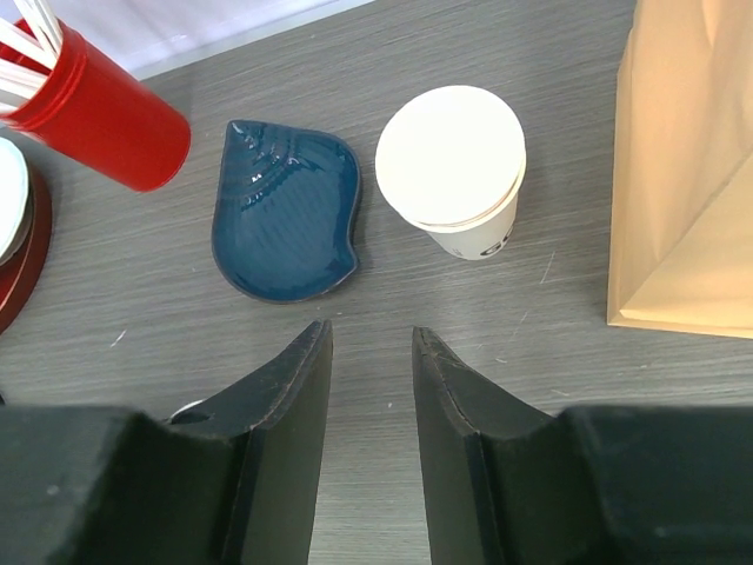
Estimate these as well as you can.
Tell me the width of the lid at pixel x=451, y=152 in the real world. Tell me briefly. Around 88 millimeters, I'd say.
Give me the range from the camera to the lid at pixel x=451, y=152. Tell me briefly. The depth is 273 millimeters.
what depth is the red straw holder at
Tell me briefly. Depth: 418 millimeters.
